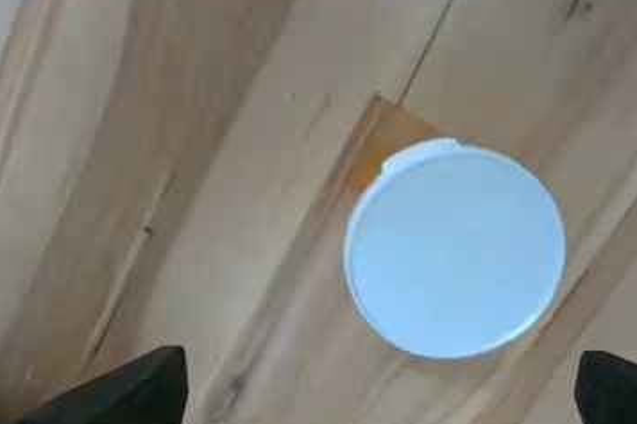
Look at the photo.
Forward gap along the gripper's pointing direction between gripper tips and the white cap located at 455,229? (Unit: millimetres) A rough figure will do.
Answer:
16 mm
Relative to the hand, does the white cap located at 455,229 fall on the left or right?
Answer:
right
